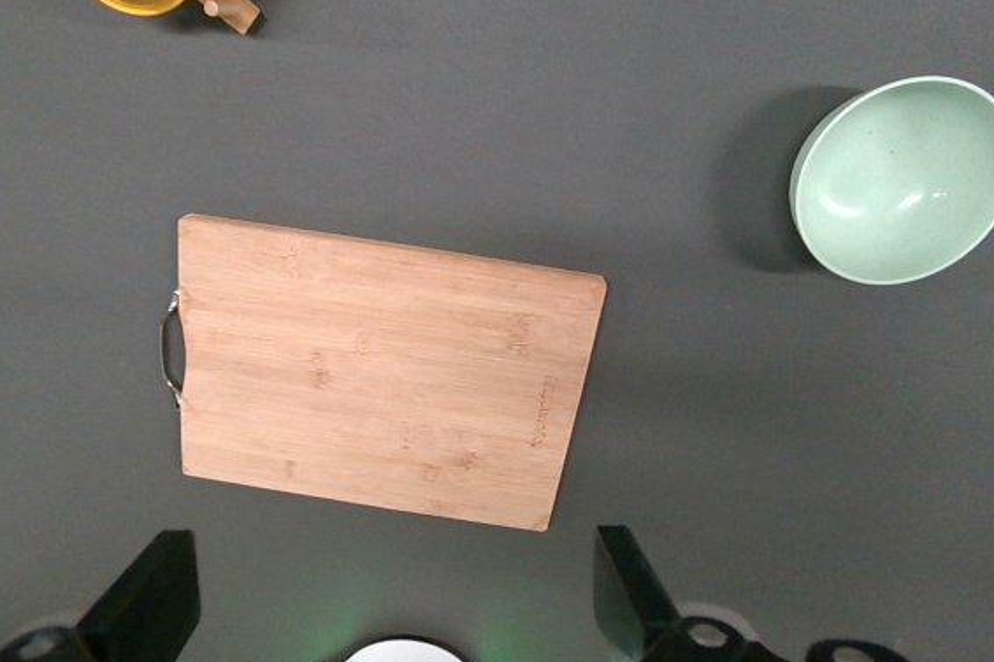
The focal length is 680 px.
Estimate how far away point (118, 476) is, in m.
0.626
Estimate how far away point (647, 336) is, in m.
0.543
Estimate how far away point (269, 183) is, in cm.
51.7
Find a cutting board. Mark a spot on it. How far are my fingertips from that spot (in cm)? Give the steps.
Where the fingertips would meet: at (398, 572), depth ≈ 16.4 cm
Cutting board: at (383, 374), depth ≈ 55.6 cm
Forward = object depth − fingertip depth = 55.6 − 16.4 = 39.2 cm
Right of the fingertips ≈ -3.6 cm
Down from the fingertips ≈ -1.3 cm
Straight-line distance = √(forward² + right² + down²) = √(39.2² + (-3.6)² + (-1.3)²) = 39.4 cm
